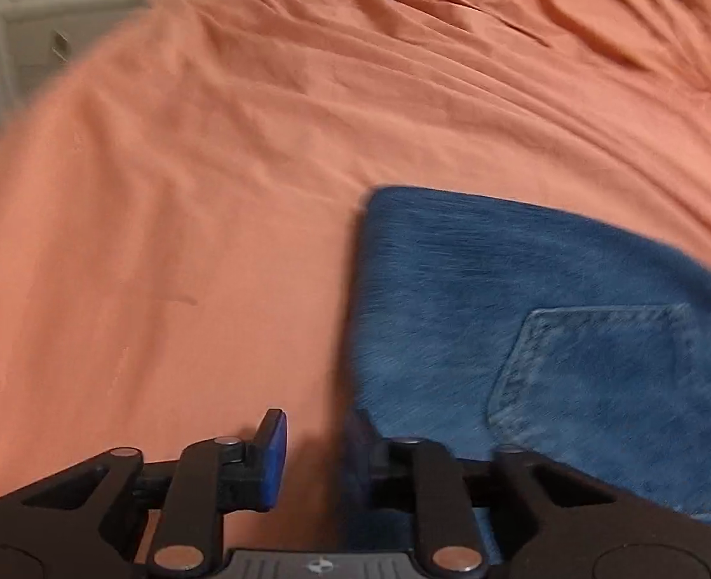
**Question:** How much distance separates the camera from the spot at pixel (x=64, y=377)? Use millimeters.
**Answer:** 170 millimeters

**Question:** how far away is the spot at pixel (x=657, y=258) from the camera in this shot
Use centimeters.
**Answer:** 24.6 centimeters

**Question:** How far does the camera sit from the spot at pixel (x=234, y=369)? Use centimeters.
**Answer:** 19.0 centimeters

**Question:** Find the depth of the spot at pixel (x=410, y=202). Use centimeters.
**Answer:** 25.5 centimeters

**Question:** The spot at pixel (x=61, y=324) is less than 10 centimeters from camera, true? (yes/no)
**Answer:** No

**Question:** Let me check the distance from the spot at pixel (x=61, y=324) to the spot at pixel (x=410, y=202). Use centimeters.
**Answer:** 18.9 centimeters

